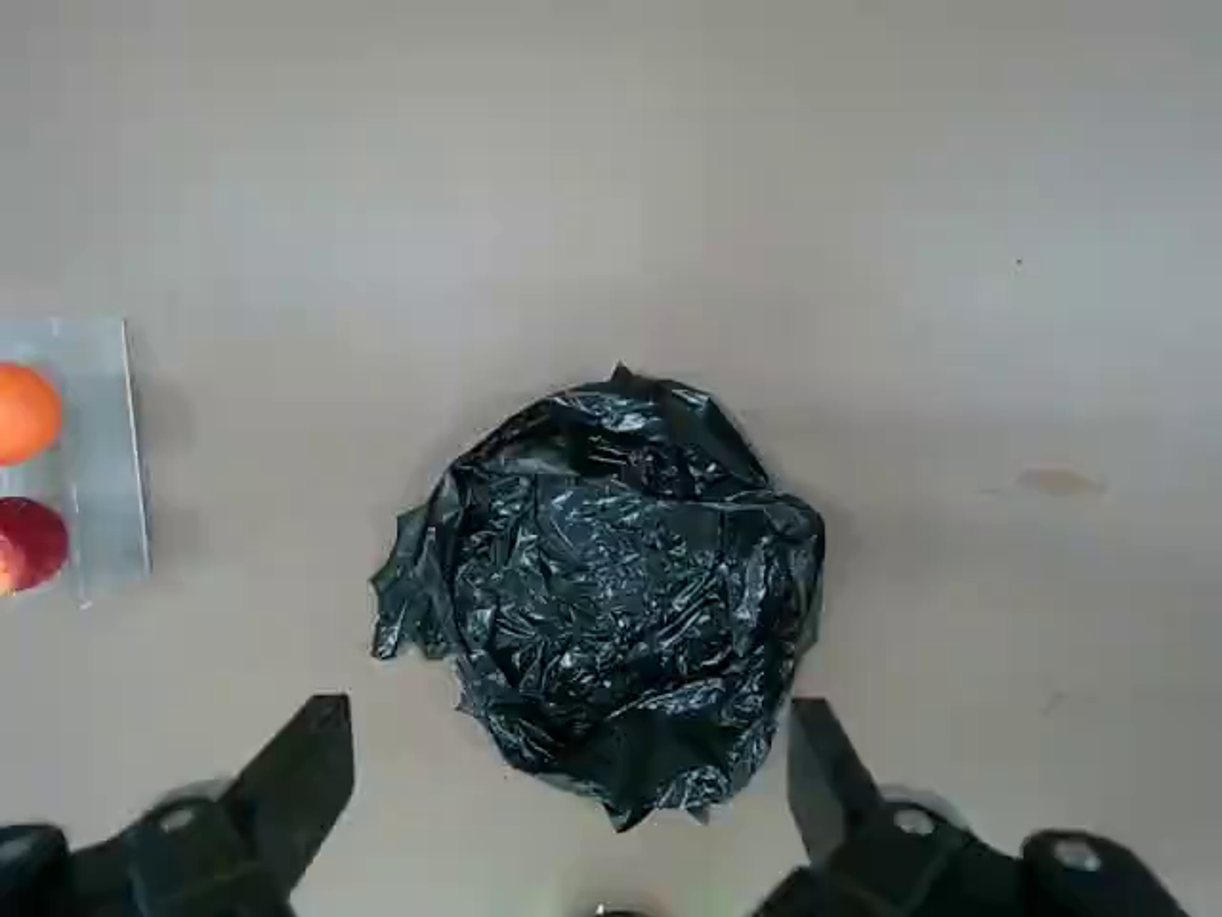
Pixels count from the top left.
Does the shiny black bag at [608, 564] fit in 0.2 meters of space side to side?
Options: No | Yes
No
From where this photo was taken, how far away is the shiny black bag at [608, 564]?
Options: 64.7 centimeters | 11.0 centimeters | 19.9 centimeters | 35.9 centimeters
64.7 centimeters
